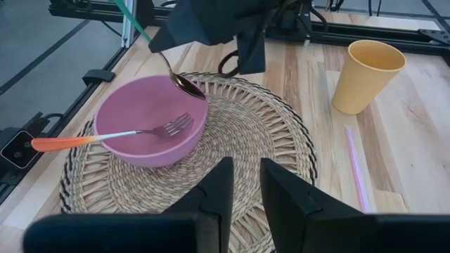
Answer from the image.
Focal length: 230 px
Input: Estimate how far the pink bowl at pixel (149, 101) sits to the left or right of the gripper tips. Tell me briefly.
Output: 12.8cm to the left, approximately.
Input: In order to align with the pink stick at pixel (363, 199), should the arm translate left or right? Answer in a sentence.
Output: It's right for the pink stick at pixel (363, 199).
Input: lateral offset of the orange-handled fork at pixel (44, 144) from the gripper fingers? Tell me briefly.
Output: About 17.8cm to the left, I think.
Input: Gripper-frame vertical error to the pink stick at pixel (363, 199)? Answer in a sentence.
Output: That's 14.2cm down, gripper frame.
Input: What depth does the camera see the pink bowl at pixel (149, 101) at? Tell me briefly.
Output: Around 35.5cm.
Input: What's the along-axis gap between the gripper tips and the pink stick at pixel (363, 199)? Tell me briefly.
Output: 15.8cm or so.
